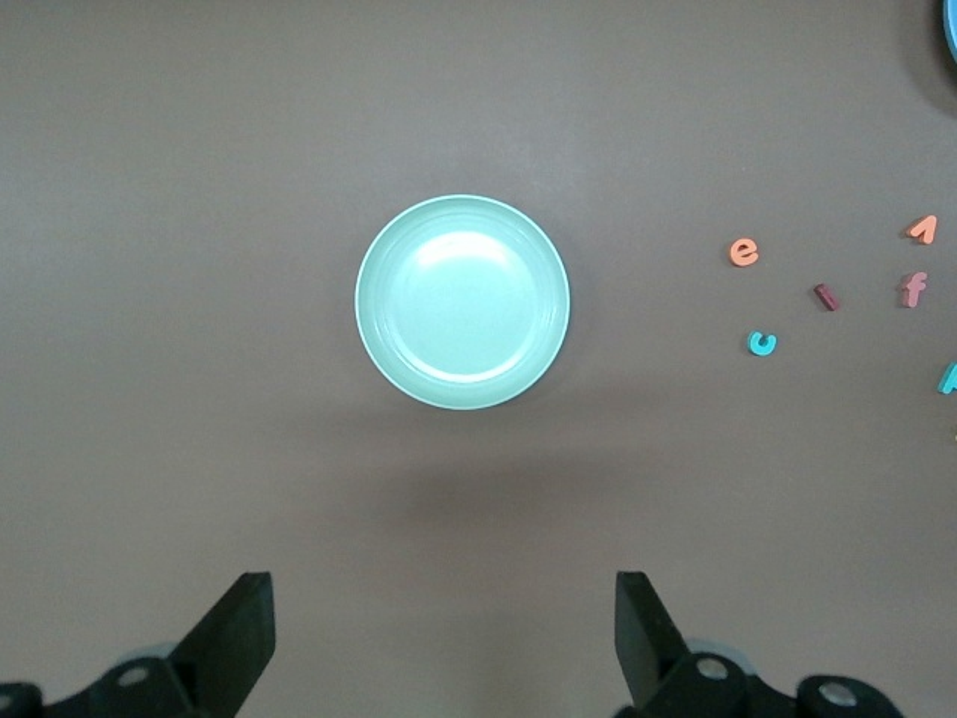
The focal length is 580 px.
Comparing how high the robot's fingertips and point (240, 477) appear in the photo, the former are lower.
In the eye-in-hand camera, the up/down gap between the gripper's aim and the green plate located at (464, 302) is 8.7 centimeters up.
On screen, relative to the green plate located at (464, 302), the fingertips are lower.
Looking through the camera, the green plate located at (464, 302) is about 55.1 centimeters away.
